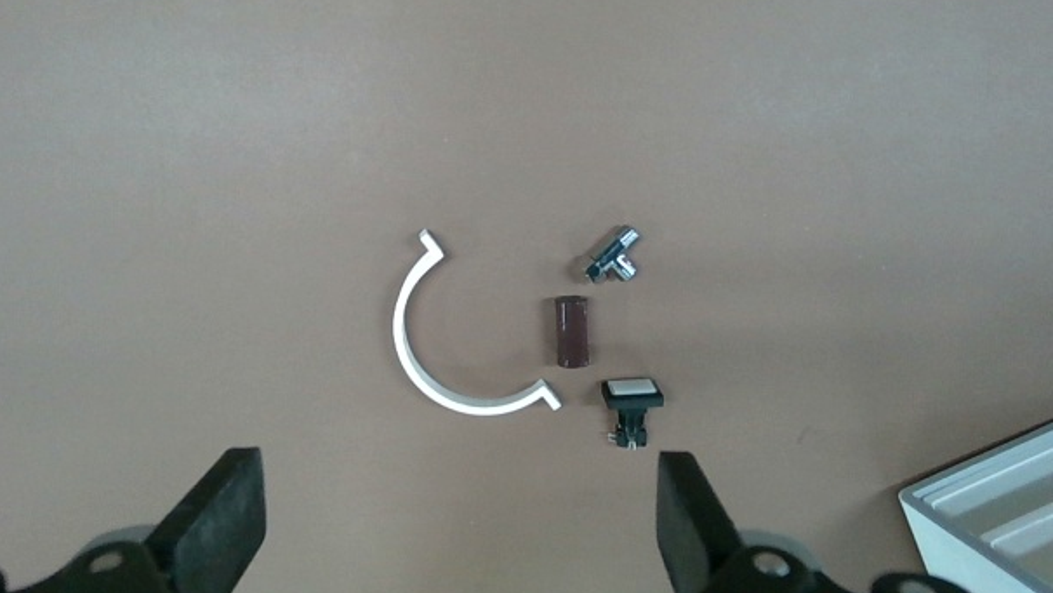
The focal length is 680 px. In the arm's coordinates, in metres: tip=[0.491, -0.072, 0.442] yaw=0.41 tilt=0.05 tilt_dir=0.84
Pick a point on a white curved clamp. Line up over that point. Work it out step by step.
White curved clamp: at (445, 397)
Spot straight below the gripper: (467, 272)
Offset right in the image: about -0.021 m
Offset up in the image: about -0.110 m
Image right, in the arm's axes = (cos(yaw), sin(yaw)) = (cos(0.41), sin(0.41)) = (0.917, 0.399)
Image up, in the arm's axes = (-sin(yaw), cos(yaw)) = (-0.399, 0.917)
Move = offset right * image right + offset up * image up = -0.021 * (0.917, 0.399) + (-0.110) * (-0.399, 0.917) = (0.025, -0.109) m
Goal = tip + move = (0.491, -0.072) + (0.025, -0.109) = (0.516, -0.181) m
Distance to move = sqrt(0.025^2 + (-0.109)^2) = 0.112 m
Lined up already (within 0.02 m)? 0.112 >= 0.02, so no
